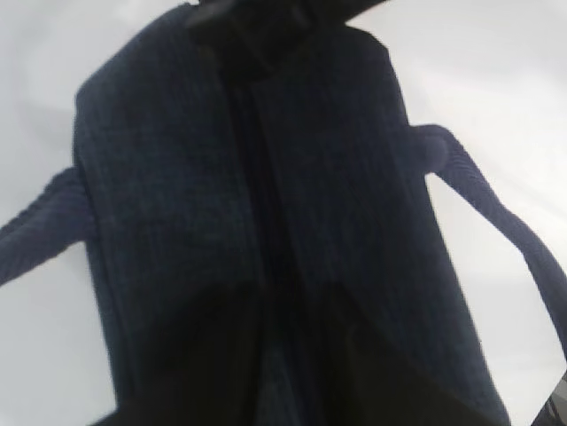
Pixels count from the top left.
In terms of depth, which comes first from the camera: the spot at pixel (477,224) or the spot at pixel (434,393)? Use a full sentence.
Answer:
Of the spot at pixel (477,224) and the spot at pixel (434,393), the one in front from the camera's view is the spot at pixel (434,393).
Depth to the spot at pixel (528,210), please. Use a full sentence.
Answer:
The spot at pixel (528,210) appears at a camera distance of 0.328m.
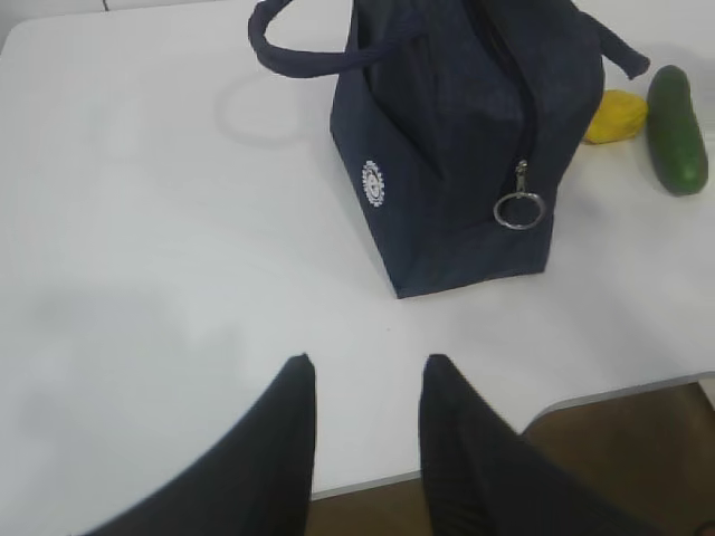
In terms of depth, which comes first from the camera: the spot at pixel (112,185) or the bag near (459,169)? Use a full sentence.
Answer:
Of the spot at pixel (112,185) and the bag near (459,169), the one in front from the camera's view is the bag near (459,169).
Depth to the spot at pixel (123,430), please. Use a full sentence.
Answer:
The spot at pixel (123,430) appears at a camera distance of 0.348m.
